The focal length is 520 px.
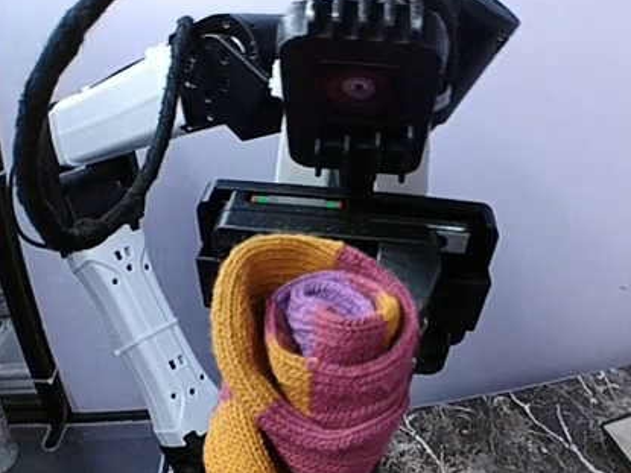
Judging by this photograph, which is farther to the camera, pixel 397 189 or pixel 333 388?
pixel 397 189

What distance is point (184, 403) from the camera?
0.42 m

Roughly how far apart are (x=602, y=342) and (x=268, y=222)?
2.529ft

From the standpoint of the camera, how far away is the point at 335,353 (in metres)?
0.10

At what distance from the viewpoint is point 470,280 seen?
17.4cm

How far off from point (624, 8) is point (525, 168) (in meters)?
0.27

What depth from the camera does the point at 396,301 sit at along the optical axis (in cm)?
10.7

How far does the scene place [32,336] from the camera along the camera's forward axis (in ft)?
2.01

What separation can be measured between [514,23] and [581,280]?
618 mm

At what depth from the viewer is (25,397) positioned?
69.8cm

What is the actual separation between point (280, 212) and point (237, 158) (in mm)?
446

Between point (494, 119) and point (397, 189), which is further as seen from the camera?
point (494, 119)

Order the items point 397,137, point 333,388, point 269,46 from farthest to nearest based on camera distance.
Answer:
point 269,46 > point 397,137 > point 333,388

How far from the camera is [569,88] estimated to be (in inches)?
23.77

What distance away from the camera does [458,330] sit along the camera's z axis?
18.8 cm

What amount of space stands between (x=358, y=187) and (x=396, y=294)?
60 millimetres

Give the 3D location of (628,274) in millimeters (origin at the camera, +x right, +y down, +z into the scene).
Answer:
(484, 55, 705)

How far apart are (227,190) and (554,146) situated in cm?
57.9

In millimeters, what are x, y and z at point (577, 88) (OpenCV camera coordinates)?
(338, -198, 605)

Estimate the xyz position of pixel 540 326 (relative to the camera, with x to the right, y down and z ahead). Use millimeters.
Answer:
(331, 131, 710)

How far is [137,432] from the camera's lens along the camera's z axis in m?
0.64

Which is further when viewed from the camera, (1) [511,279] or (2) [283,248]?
(1) [511,279]

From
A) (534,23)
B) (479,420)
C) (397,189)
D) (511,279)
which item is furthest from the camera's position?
(511,279)
